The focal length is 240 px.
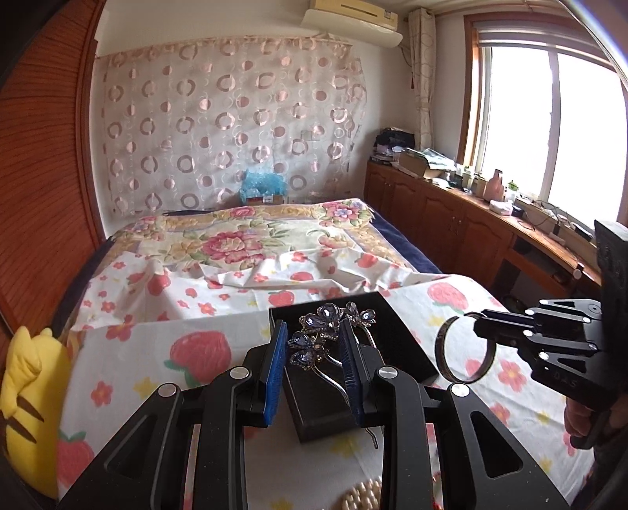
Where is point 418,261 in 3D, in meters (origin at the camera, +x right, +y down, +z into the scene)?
(0.470, -0.024, 1.010)

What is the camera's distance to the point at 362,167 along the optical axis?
212.2 centimetres

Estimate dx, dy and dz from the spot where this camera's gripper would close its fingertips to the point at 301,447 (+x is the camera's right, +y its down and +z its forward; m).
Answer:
(-0.011, 0.125, 0.039)

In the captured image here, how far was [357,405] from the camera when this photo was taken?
6.6 centimetres

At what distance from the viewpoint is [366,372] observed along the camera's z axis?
0.254 feet

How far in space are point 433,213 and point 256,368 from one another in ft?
5.566

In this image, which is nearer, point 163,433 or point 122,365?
point 163,433

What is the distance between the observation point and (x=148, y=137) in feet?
4.453

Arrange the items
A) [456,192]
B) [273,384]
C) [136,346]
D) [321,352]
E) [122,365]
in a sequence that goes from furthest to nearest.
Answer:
[456,192]
[136,346]
[122,365]
[321,352]
[273,384]

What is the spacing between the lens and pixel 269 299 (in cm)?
71.3

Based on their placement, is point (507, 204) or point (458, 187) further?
point (458, 187)

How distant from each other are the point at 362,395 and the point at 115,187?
2268mm

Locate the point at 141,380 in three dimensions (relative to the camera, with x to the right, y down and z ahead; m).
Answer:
(-0.193, 0.127, 0.196)

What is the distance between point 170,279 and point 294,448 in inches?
23.46

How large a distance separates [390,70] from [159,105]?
6.689ft

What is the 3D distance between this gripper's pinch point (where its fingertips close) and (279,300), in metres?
0.594

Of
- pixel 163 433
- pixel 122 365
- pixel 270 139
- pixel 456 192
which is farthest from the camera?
pixel 270 139

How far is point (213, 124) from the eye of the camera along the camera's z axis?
59.89 inches

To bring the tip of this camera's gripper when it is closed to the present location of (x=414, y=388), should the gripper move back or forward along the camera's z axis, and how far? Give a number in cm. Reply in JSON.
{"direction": "back", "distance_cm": 6.7}

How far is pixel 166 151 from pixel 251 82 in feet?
2.815

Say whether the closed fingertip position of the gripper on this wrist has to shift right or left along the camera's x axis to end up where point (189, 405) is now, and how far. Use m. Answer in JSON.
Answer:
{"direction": "left", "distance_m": 0.039}

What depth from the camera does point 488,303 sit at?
1.154 ft

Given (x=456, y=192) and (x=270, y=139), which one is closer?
(x=456, y=192)

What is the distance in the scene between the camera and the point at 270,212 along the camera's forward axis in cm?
129.4

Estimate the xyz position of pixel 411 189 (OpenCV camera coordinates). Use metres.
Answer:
(0.737, -0.587, 1.662)

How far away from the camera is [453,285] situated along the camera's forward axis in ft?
1.293

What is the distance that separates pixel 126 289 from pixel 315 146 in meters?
1.785
